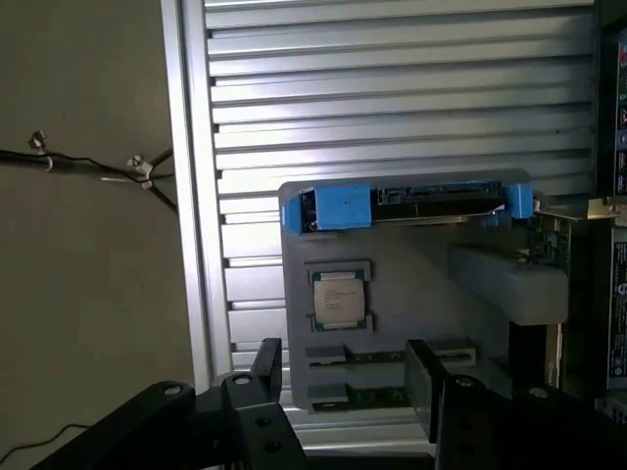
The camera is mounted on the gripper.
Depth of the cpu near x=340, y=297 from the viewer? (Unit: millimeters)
323 millimeters

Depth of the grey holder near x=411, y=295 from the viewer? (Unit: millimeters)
337 millimeters

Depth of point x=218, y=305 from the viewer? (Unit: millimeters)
346 millimeters

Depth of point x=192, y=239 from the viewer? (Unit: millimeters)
339 millimeters

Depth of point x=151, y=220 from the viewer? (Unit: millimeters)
1157 millimeters

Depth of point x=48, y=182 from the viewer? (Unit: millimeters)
1161 millimeters

